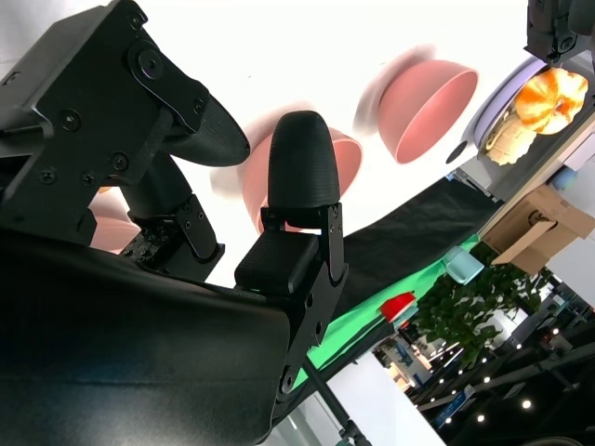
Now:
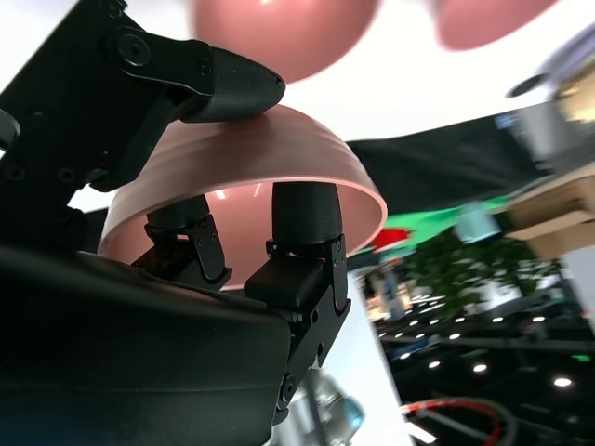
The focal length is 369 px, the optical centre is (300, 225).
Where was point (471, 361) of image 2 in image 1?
[516, 400]
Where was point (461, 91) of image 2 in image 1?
[412, 172]
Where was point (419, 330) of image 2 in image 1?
[450, 386]
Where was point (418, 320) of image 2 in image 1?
[444, 376]
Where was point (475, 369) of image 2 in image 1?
[523, 406]
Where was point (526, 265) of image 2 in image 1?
[519, 283]
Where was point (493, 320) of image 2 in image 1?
[515, 348]
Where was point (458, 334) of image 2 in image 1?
[490, 376]
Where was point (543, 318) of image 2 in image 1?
[558, 329]
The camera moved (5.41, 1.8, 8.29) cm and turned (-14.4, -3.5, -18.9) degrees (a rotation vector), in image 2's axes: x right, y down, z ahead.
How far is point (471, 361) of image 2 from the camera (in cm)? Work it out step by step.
In image 1: (516, 400)
Lens distortion: small
Corrected for the turn = (516, 400) rotated by (14.4, 3.5, 18.9) degrees = (473, 359)
Disparity in x = 473 − 471 = 2 px, too small to triangulate
Depth by eye ≈ 467.6 cm
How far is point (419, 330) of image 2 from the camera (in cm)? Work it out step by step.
In image 1: (450, 386)
Lens distortion: small
Corrected for the turn = (450, 386) rotated by (14.4, 3.5, 18.9) degrees = (420, 328)
Disparity in y = 328 − 330 = -2 px, too small to triangulate
Depth by eye ≈ 510.6 cm
